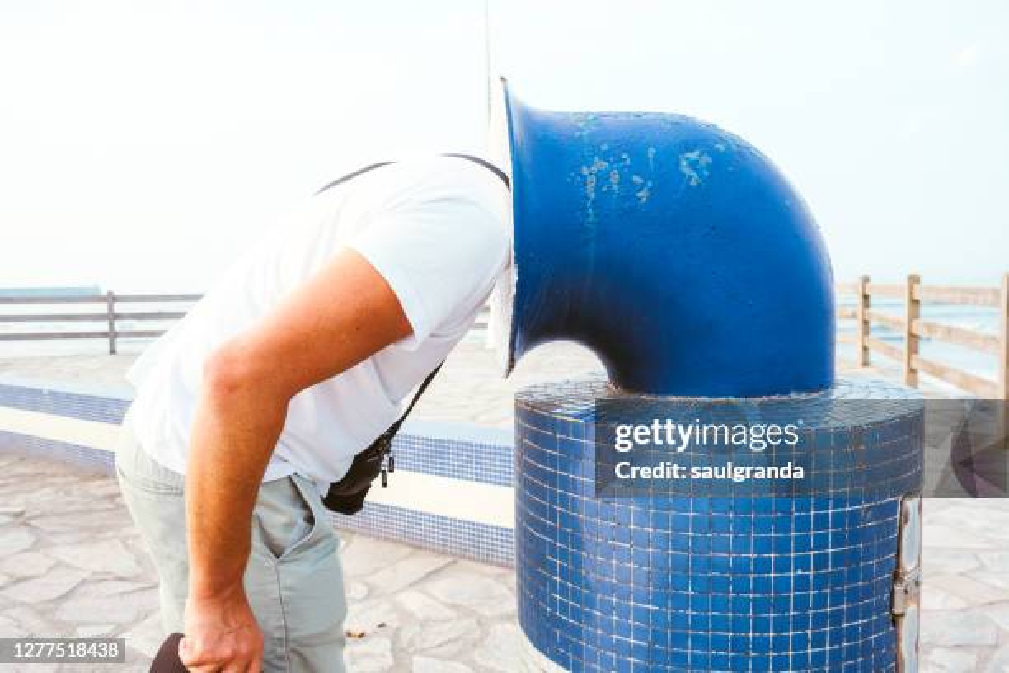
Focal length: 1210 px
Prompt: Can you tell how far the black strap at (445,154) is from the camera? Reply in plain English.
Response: About 192 cm.

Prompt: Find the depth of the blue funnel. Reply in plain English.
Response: Approximately 225 cm.

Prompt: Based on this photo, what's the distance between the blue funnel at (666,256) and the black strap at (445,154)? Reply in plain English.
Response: That's roughly 54 cm.

